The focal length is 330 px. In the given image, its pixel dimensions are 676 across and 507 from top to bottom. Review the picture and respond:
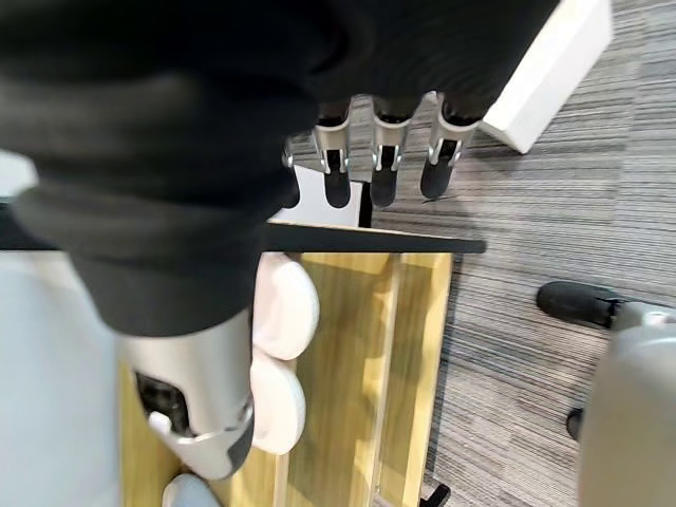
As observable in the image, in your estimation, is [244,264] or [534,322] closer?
[244,264]

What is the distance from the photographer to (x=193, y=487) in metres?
0.409

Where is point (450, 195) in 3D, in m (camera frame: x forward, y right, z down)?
(0.649, 0.250, -0.148)

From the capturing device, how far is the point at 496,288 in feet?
1.964

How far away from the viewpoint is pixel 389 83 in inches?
2.51

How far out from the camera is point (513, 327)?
1.913ft

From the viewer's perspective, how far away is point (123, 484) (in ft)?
1.301

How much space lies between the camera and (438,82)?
0.065 m

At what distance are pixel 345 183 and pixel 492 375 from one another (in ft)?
1.902

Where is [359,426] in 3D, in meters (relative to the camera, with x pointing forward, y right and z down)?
(0.470, 0.052, 0.219)

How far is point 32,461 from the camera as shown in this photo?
0.349 meters

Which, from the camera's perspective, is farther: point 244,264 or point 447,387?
point 447,387

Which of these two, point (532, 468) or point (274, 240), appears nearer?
point (274, 240)

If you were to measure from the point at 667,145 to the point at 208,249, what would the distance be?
661mm

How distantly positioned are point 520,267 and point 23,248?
63.9cm

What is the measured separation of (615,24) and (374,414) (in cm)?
67.0

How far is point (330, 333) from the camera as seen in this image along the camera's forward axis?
493 millimetres

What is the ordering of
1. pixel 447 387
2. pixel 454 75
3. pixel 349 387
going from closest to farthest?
pixel 454 75, pixel 349 387, pixel 447 387

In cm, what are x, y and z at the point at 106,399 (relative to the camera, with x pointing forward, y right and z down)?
(39.5, -25.9, 15.3)

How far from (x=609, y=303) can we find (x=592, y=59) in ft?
1.177

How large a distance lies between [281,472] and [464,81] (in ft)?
1.216

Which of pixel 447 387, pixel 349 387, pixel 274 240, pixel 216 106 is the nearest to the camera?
pixel 216 106

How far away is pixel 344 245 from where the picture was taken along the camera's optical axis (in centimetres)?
30.6
